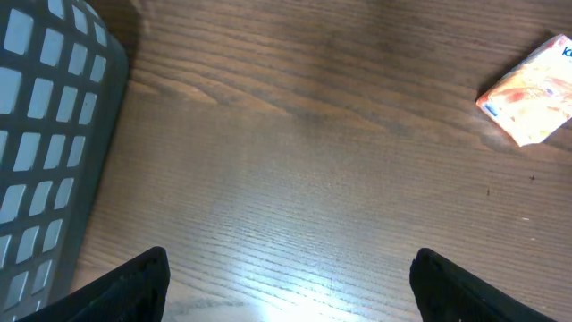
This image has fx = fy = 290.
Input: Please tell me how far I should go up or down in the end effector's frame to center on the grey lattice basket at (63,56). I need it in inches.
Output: The gripper should go 2.0 inches up.
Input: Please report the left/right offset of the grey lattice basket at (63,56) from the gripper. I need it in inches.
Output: Just about 6.1 inches left.
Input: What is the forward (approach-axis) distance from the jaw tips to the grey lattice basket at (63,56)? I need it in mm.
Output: I'd say 139 millimetres.
